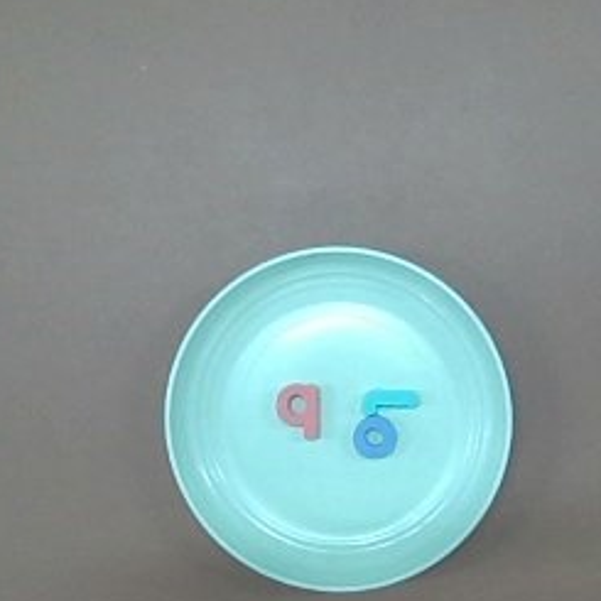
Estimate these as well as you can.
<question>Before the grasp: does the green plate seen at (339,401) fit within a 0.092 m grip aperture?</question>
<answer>no</answer>
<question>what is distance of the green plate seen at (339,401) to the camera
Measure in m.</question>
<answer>0.558</answer>
